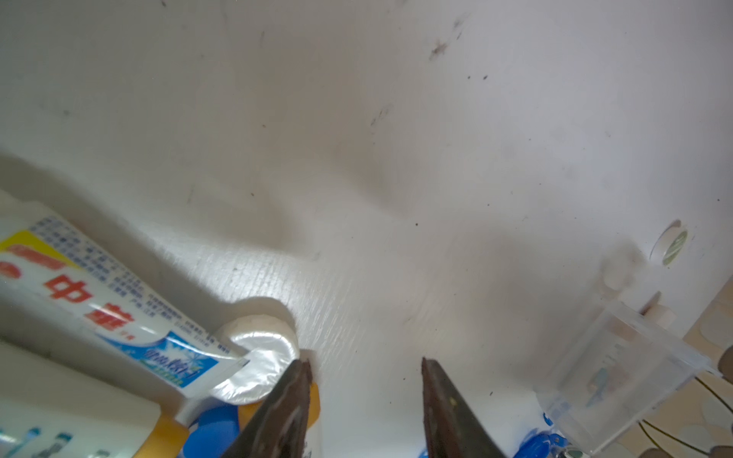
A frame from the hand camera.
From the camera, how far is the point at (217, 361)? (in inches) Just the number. 4.4
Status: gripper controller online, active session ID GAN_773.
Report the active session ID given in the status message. GAN_773
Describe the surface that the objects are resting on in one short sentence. The objects are on a smooth, pale surface with a few dark marks and scuffs.
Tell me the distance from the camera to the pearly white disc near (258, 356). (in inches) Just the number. 5.0
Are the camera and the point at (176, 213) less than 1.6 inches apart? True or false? False.
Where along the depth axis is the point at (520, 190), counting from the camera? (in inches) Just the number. 6.7
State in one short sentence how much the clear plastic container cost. I can't tell from the photo what the clear plastic container cost.
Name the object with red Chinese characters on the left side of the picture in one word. Tube
